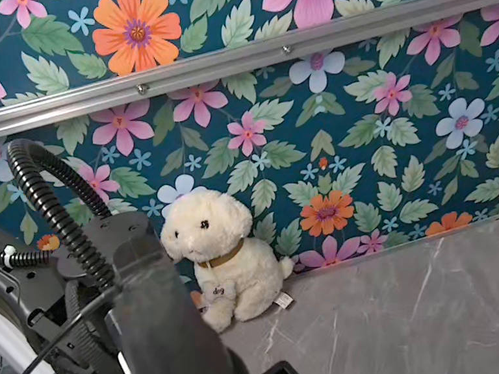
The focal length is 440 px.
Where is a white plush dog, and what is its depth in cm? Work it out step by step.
Location: (219, 252)
Edge pixels: (191, 190), (261, 314)
Span in the image = sqrt((261 - 191)^2 + (314 - 190)^2) = 142 px
True span ≈ 22.9 cm
Depth = focal length * true span / span in the image = 440 * 22.9 / 142 = 71.0 cm
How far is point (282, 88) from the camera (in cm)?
67.5
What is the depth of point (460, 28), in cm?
67.2
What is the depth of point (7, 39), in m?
0.570
